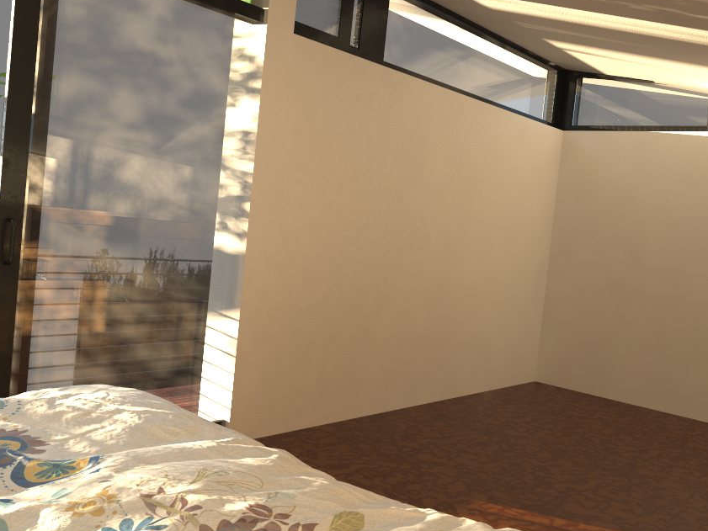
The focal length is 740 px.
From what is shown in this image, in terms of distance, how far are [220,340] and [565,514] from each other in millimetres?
1718

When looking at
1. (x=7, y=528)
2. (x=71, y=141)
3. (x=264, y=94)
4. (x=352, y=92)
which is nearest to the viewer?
(x=7, y=528)

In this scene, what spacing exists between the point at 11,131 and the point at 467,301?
3037 millimetres

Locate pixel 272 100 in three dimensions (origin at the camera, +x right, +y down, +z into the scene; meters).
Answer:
(-0.38, -0.78, 3.55)

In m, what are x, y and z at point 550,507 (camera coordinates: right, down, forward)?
(0.83, 1.02, 3.08)

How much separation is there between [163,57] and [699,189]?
3.64m

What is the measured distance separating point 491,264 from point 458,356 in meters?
0.69

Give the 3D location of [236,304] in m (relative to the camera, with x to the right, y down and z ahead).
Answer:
(-0.55, 0.18, 3.57)

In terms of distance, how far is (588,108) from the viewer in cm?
560

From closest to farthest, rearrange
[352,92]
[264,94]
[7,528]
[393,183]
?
1. [7,528]
2. [264,94]
3. [352,92]
4. [393,183]

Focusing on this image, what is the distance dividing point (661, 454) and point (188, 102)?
307 centimetres

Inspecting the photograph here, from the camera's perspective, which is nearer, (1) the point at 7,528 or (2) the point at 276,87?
(1) the point at 7,528

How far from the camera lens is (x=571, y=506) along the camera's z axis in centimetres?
312

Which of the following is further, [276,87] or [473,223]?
[473,223]

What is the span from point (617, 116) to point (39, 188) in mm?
4148

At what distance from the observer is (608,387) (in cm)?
536

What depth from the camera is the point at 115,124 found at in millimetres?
3040

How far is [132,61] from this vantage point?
3.06m

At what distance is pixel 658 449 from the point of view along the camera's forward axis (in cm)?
411

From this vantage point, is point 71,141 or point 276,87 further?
point 276,87

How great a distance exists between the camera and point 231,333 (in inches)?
141

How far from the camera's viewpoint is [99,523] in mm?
1222

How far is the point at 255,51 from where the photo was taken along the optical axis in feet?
11.4
